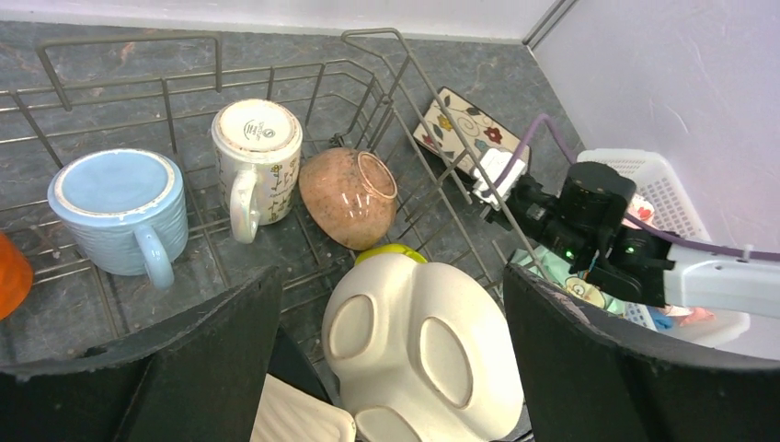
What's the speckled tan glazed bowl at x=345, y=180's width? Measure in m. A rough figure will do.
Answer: Around 0.12 m across.
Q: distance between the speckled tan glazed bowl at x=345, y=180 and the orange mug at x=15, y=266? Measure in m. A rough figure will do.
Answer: I'd say 0.30 m.
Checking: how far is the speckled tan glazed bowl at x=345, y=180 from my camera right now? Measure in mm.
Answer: Around 428 mm.
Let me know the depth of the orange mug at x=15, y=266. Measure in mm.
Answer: 332 mm from the camera.
